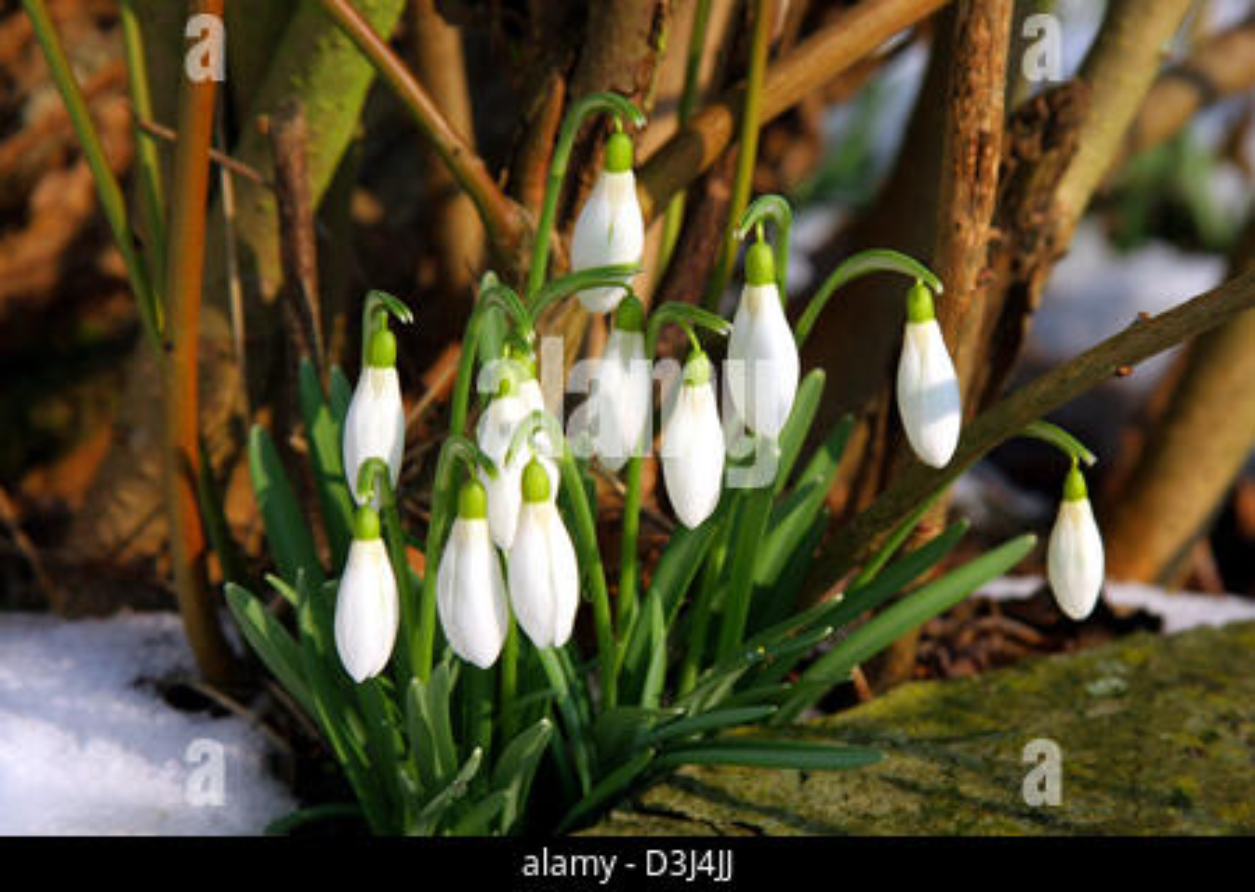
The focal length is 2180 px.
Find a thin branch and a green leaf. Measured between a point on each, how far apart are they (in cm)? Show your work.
Thin branch: pixel (213, 151), depth: about 34.4 cm
Green leaf: pixel (902, 620), depth: about 33.9 cm
Gap across the image: about 13.1 cm
Depth gap = 34.4 - 33.9 = 0.5 cm
Total distance = sqrt(gap across the image^2 + depth gap^2) = sqrt(13.1^2 + 0.5^2) = 13.1 cm
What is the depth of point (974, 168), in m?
0.321
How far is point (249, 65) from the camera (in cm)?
38.2
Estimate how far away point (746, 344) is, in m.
0.280
